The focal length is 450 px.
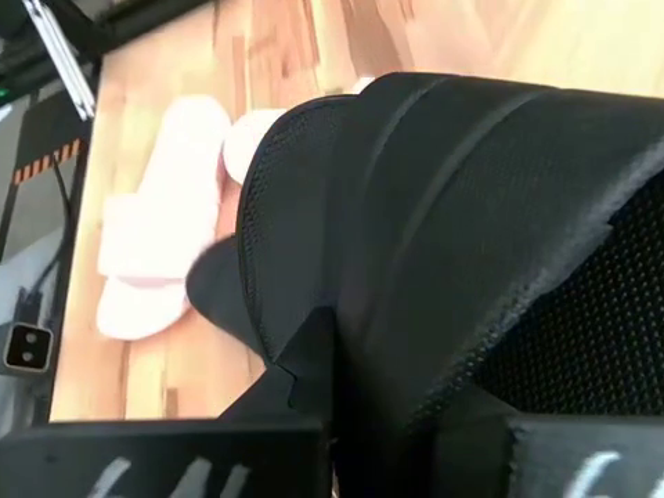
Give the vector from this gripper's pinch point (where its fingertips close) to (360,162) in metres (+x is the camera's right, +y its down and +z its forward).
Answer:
(0.003, -0.040, 0.002)

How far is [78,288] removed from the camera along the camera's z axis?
46.3cm

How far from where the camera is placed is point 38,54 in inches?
26.20

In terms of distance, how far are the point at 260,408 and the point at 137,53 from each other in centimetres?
65.7

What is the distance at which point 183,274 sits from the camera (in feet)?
1.233

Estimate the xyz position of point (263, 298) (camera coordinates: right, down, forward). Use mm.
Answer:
(-21, 15, 136)

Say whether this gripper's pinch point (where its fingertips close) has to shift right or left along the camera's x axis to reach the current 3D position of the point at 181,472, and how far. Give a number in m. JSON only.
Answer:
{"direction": "left", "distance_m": 0.016}

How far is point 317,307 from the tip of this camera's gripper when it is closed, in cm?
1.1

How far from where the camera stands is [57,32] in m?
0.553

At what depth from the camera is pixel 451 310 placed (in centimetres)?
6.9

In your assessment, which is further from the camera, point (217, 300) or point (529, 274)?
point (217, 300)

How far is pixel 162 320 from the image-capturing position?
38.6cm

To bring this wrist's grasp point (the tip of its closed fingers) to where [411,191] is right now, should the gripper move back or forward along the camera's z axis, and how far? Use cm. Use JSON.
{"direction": "back", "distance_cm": 2.2}

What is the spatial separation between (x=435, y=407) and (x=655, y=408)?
0.241ft

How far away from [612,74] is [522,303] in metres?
0.171

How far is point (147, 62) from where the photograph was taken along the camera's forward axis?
57.5 centimetres

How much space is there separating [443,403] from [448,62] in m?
0.394

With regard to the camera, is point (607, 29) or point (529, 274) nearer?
point (529, 274)

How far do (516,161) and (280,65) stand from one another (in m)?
0.451

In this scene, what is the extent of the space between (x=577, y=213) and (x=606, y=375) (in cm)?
6.7

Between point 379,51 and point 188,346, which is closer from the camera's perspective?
point 188,346

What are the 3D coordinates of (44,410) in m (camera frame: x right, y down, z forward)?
(-0.279, 0.157, 0.417)

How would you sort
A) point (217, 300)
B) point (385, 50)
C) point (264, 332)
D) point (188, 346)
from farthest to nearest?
point (385, 50) > point (188, 346) > point (217, 300) > point (264, 332)

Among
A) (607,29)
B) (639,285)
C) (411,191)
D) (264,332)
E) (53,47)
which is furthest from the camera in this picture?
(53,47)

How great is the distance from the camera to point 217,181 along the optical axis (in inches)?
16.56

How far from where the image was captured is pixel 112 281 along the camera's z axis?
413mm

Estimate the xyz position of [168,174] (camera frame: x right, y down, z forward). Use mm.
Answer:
(-159, -72, 426)
